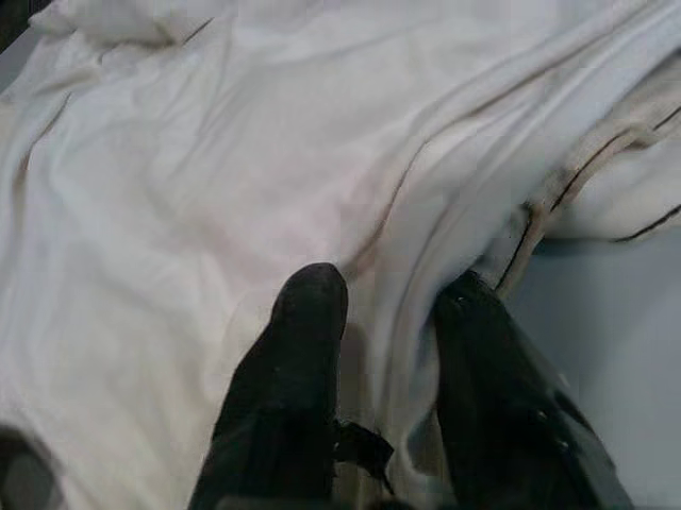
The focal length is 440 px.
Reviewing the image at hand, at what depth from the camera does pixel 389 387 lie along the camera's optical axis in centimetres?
8.6

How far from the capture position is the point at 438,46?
0.129 m

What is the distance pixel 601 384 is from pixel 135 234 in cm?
15.6

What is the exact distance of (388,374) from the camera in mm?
87

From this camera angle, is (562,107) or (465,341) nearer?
(465,341)

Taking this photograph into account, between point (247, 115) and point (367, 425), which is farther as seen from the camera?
point (247, 115)

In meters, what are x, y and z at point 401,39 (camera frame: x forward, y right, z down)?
(0.138, 0.018, -0.070)

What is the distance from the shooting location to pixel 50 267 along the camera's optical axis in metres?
0.166

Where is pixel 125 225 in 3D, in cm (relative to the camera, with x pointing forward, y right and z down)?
(16.6, -8.5, -1.2)

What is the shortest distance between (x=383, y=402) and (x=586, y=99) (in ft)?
0.267

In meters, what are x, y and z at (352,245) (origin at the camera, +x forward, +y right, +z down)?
(0.116, 0.002, -0.003)

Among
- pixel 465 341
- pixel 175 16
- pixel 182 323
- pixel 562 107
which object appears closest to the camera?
pixel 465 341

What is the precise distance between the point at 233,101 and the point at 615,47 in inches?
5.12

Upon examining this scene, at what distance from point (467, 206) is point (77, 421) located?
13.9 cm

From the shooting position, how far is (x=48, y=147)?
0.212m

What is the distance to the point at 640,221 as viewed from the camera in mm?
107

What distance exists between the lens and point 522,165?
0.094 metres

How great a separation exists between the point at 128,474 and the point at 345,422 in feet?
0.279

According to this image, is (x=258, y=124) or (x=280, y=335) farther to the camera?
(x=258, y=124)

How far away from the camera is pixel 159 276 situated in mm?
147

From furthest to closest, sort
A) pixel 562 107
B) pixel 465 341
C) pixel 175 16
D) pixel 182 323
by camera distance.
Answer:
pixel 175 16, pixel 182 323, pixel 562 107, pixel 465 341

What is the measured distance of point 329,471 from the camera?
0.063 metres

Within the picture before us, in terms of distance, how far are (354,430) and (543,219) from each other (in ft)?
0.216
